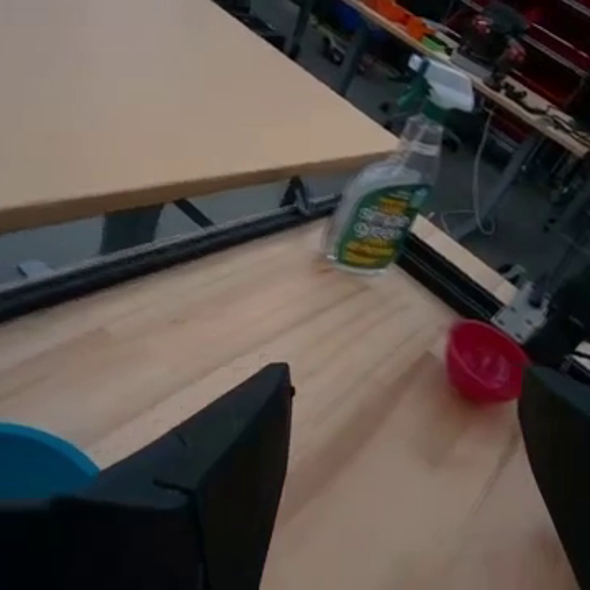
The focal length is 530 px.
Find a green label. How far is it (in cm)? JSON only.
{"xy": [376, 230], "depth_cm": 67.3}
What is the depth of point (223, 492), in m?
0.066
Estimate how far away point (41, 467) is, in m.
0.311
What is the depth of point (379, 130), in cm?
105.2
